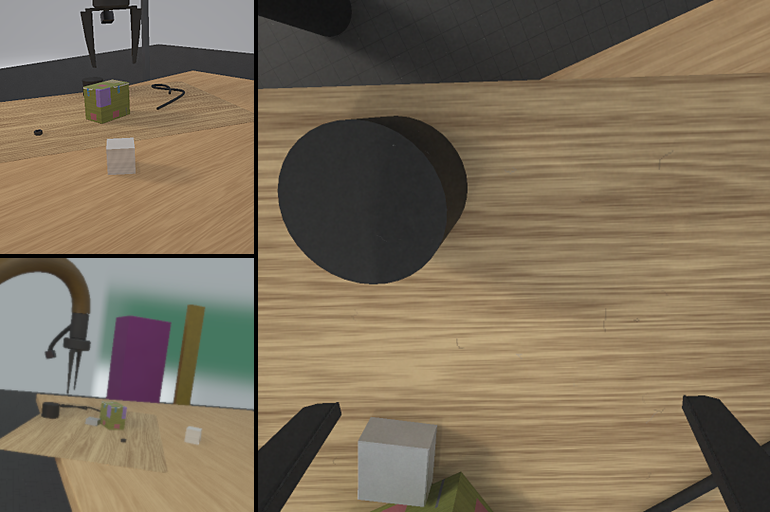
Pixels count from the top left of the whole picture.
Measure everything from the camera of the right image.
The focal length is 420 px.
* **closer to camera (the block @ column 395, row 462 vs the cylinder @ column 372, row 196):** The cylinder.
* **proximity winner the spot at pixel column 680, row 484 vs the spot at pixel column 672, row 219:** The spot at pixel column 672, row 219.
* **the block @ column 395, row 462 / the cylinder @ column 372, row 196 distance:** 12.6 centimetres.
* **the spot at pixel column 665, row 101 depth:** 14.9 centimetres.
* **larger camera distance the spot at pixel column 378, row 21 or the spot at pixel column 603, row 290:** The spot at pixel column 378, row 21.
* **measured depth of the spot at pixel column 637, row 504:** 21.4 centimetres.
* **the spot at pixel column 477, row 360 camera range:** 19.0 centimetres.
